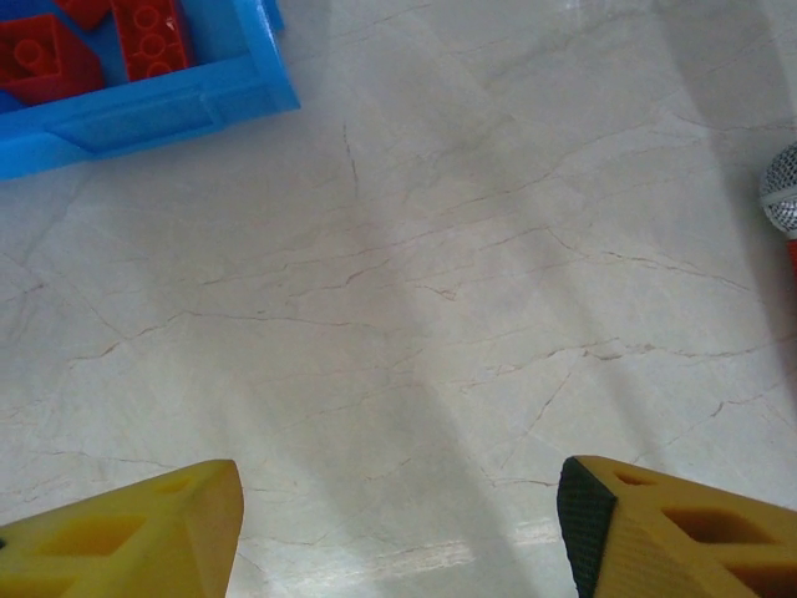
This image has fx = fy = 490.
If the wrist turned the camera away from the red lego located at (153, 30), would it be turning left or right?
Right.

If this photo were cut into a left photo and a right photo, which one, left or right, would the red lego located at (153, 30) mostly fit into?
Left.

